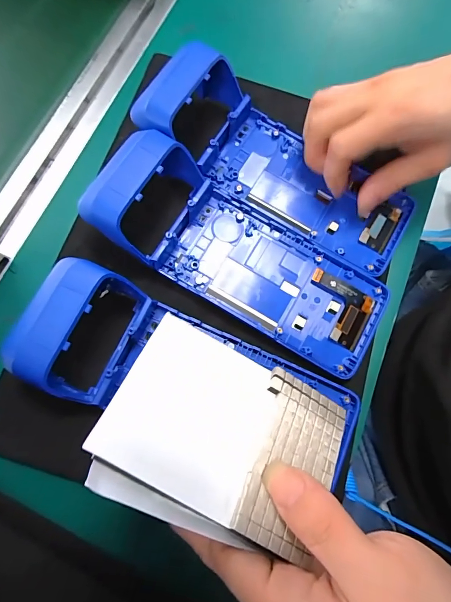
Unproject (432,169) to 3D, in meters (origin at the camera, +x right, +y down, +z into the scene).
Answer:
(0.146, -0.093, 0.246)

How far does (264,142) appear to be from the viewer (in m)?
0.295

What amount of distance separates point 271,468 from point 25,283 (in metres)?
0.220

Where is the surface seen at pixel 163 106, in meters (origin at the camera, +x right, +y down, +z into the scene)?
(-0.044, -0.139, 0.249)

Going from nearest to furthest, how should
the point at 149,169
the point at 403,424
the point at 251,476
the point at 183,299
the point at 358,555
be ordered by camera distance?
the point at 358,555
the point at 251,476
the point at 149,169
the point at 183,299
the point at 403,424

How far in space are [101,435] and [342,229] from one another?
226 millimetres

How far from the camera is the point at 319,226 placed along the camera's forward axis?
10.96 inches

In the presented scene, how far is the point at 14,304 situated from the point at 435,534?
1.206 ft

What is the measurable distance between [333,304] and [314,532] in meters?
0.157

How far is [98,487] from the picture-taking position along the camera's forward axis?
13.9 centimetres

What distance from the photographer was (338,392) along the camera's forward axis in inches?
9.65

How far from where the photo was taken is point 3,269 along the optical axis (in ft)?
0.893

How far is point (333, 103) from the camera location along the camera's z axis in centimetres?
24.9

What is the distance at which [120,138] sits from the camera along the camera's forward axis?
297 millimetres

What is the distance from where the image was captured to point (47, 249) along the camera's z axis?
0.892 feet

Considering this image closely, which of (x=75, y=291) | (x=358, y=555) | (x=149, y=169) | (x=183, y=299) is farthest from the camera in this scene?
(x=183, y=299)

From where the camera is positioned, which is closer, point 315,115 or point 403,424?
point 315,115

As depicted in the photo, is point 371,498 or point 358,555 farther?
point 371,498

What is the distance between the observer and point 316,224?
27.9 centimetres

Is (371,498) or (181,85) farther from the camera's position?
(371,498)

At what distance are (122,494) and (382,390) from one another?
0.288 m

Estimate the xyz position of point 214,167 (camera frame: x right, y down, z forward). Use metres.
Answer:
(-0.009, -0.109, 0.284)

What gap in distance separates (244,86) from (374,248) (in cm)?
18.7
